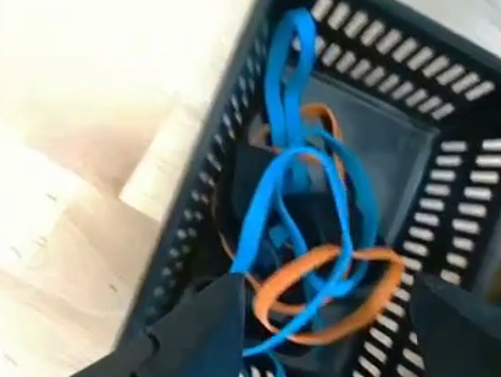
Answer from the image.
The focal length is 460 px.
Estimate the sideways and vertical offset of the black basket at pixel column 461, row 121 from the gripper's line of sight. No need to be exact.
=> right 0.06 meters / up 0.03 meters
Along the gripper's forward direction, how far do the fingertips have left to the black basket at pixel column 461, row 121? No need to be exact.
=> roughly 0.10 meters
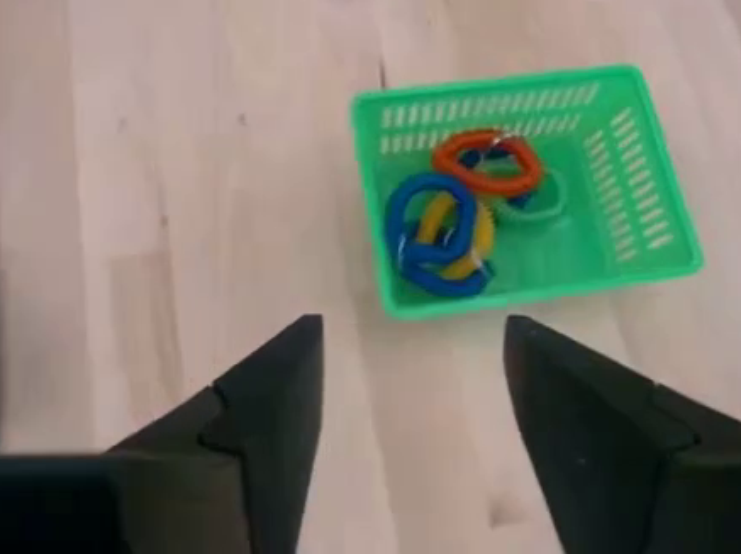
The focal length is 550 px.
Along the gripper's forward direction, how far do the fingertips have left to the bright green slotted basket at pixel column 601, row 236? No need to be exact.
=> roughly 0.20 meters
